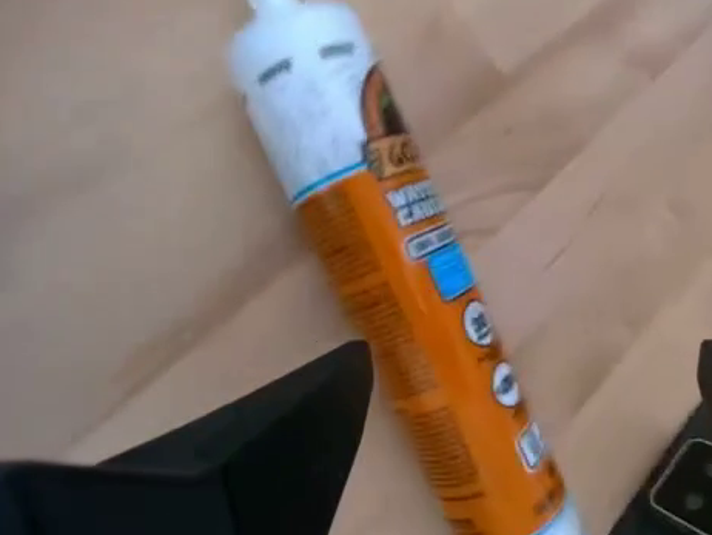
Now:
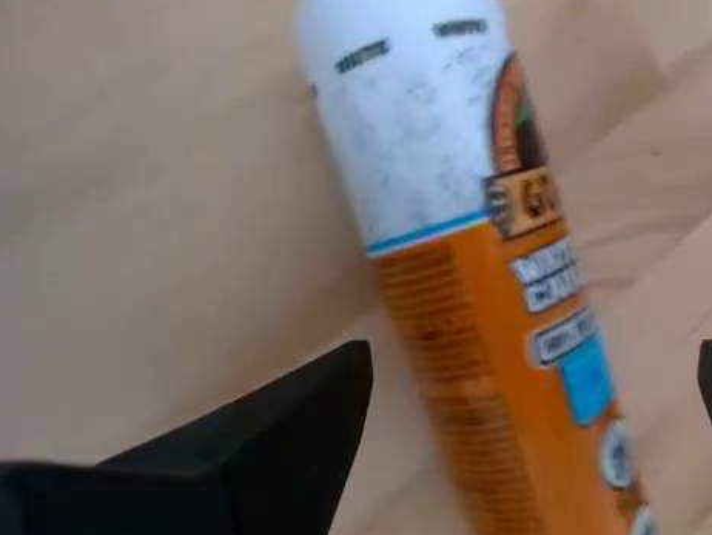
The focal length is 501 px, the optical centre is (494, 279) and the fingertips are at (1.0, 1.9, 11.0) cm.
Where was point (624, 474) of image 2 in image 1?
[485, 337]
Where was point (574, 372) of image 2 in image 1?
[437, 265]
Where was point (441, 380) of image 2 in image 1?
[349, 279]
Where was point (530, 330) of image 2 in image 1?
[403, 238]
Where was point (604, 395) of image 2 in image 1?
[465, 282]
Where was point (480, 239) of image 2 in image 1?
[361, 181]
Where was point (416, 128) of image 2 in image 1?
[313, 115]
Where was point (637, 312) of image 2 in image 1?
[503, 248]
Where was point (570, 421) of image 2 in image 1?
[438, 299]
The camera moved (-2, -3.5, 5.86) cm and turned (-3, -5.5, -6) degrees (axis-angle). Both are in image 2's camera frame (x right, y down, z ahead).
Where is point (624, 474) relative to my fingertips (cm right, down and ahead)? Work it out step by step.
In image 1: (485, 337)
Lens distortion: small
With the camera's turn undone = (485, 337) rotated by (3, 5.5, 6) degrees = (528, 312)
Parallax in y = 312 - 474 = -162 px
Pixels from centre = 312 - 279 = 33 px
Depth = (focal length * move down - pixels from centre * move ahead) / parallax = (501 * (-3.5) - 33 * 5.86) / (-162) = (-1753.5 - 193.38) / (-162) = -1946.88 / (-162) = 12.0 cm
Right of the camera = (x - centre x) * depth / focal length = (624 - 494) * 12.0 / 501 = 3.1 cm
Down from the camera = (y - centre y) * depth / focal length = (474 - 279) * 12.0 / 501 = 4.7 cm
From the fingertips = (right, down, depth) - fingertips = (3.1, 4.7, 12.0) - (1.0, 1.9, 11.0) = (2.1, 2.8, 1.0) cm
Between the fingers? no
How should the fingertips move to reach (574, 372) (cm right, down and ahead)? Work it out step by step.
In image 1: (437, 265)
Lens distortion: small
With the camera's turn undone = (437, 265) rotated by (3, 5.5, 6) degrees = (488, 236)
Parallax in y = 236 - 372 = -136 px
Pixels from centre = 236 - 279 = -43 px
Depth = (focal length * move down - pixels from centre * move ahead) / parallax = (501 * (-3.5) - (-43) * 5.86) / (-136) = (-1753.5 - (-251.98)) / (-136) = -1501.52 / (-136) = 11.0 cm
Right of the camera = (x - centre x) * depth / focal length = (574 - 494) * 11.0 / 501 = 1.8 cm
Down from the camera = (y - centre y) * depth / focal length = (372 - 279) * 11.0 / 501 = 2.0 cm
From the fingertips = (right, down, depth) - fingertips = (1.8, 2.0, 11.0) - (1.0, 1.9, 11.0) = (0.8, 0.1, 0.0) cm
Between the fingers? yes
